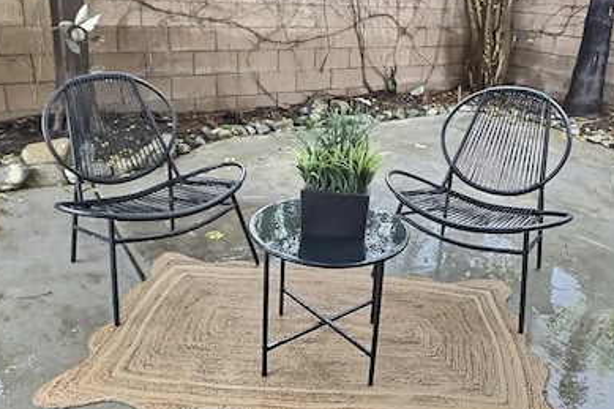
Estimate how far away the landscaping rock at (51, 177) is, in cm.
322.1
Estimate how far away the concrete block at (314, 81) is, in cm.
517.6
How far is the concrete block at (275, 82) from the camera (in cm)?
498.0
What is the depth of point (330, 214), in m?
1.660
